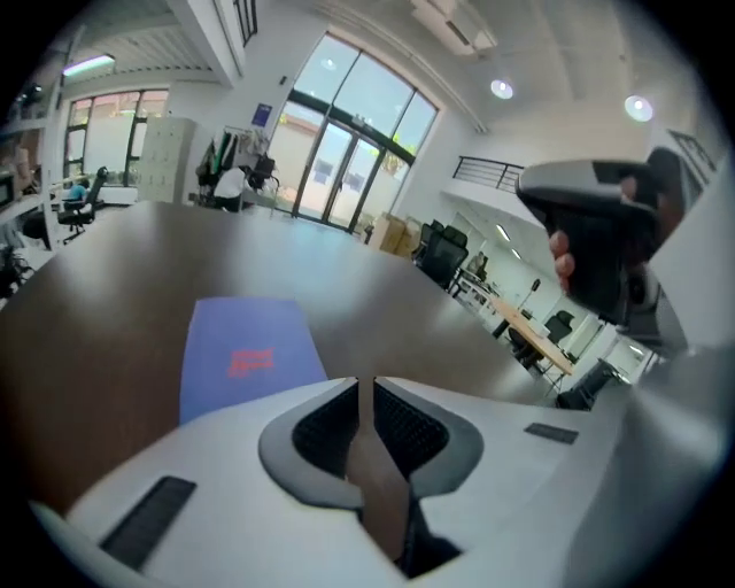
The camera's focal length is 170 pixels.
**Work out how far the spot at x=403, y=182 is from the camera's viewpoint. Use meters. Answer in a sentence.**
From where the picture was taken, the spot at x=403, y=182 is about 4.59 m away.

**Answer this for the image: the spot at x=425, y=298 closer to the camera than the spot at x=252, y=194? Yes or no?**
yes

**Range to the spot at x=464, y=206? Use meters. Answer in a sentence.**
The distance from the camera to the spot at x=464, y=206 is 5.48 m.

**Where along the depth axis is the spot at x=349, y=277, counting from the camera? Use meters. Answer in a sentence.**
The depth of the spot at x=349, y=277 is 0.48 m.

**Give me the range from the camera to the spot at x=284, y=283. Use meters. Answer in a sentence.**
Seen from the camera, the spot at x=284, y=283 lies at a depth of 0.33 m.

